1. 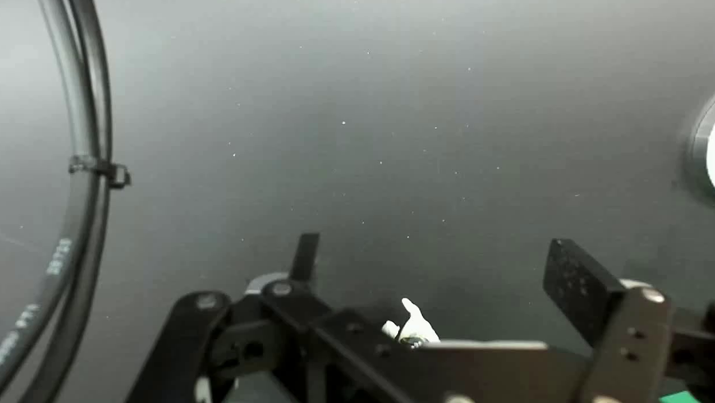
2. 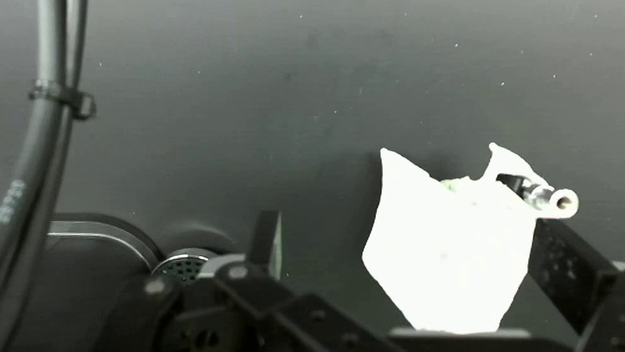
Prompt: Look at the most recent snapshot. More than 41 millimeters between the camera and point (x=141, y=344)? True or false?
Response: true

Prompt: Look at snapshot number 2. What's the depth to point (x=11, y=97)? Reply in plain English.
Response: It's roughly 427 millimeters from the lens.

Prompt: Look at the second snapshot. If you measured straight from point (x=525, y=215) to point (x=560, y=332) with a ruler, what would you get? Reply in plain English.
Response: 314 millimeters

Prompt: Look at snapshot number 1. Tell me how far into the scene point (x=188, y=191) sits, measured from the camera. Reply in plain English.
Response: I'd say 456 millimeters.

